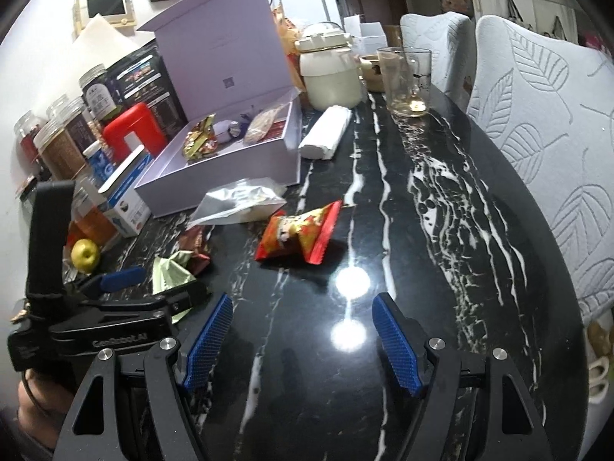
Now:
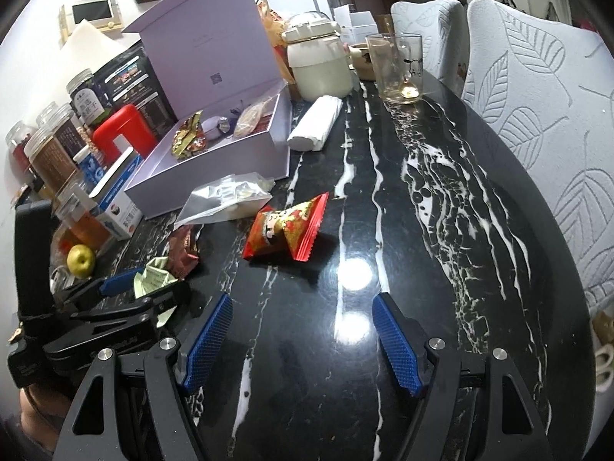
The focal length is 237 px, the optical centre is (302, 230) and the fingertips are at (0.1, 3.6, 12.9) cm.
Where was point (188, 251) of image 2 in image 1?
[199, 251]
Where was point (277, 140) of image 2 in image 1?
[290, 148]
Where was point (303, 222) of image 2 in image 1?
[317, 227]
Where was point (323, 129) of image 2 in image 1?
[333, 139]
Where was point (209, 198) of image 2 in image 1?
[224, 201]
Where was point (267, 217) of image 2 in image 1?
[281, 221]
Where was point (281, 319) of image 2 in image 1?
[292, 319]
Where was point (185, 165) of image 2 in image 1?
[197, 167]
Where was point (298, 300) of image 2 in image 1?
[308, 301]
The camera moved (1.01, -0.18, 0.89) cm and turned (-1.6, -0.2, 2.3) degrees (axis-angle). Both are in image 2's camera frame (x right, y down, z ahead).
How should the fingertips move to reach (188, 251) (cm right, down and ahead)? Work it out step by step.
Same point in image 1: (199, 251)
Lens distortion: too large to triangulate
Depth ≈ 20.4 cm
Right of the camera ≈ -10.8 cm
Down from the camera ≈ 1.9 cm
Offset = (right, down, depth) - fingertips = (-10.8, 1.9, 20.4) - (0.1, 3.6, 12.9) = (-10.9, -1.7, 7.5) cm
Between the fingers? no
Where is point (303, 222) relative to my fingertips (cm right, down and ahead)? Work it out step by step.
Same point in image 1: (317, 227)
Lens distortion: small
Corrected for the turn = (317, 227) rotated by (1.6, 0.2, -2.3) degrees = (318, 220)
Disparity in x = 318 - 303 = 15 px
Pixels from centre = 318 - 302 = 16 px
Depth = (focal length × move right - pixels from centre × move ahead) / disparity = (237 × 1.01 - 16 × 0.89) / 15 = (239.37 - 14.24) / 15 = 225.13 / 15 = 15.0 cm
Right of the camera = (x - centre x) × depth / focal length = (303 - 302) × 15.0 / 237 = 0.1 cm
Down from the camera = (y - centre y) × depth / focal length = (222 - 230) × 15.0 / 237 = -0.5 cm
Offset = (right, down, depth) - fingertips = (0.1, -0.5, 15.0) - (0.1, 3.6, 12.9) = (0.0, -4.1, 2.1) cm
Between the fingers? no
